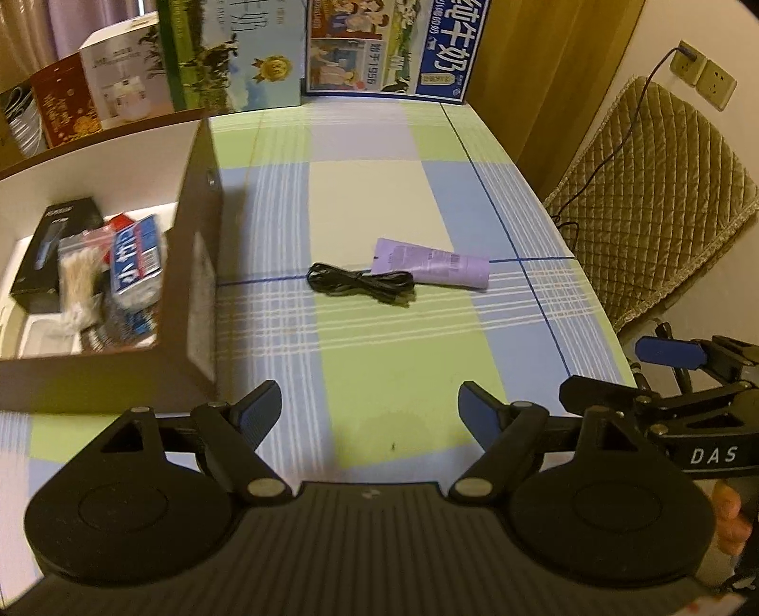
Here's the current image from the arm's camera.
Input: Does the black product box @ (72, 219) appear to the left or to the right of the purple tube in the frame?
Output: left
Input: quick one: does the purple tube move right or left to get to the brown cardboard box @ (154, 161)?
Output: left
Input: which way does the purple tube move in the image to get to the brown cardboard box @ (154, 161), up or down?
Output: up
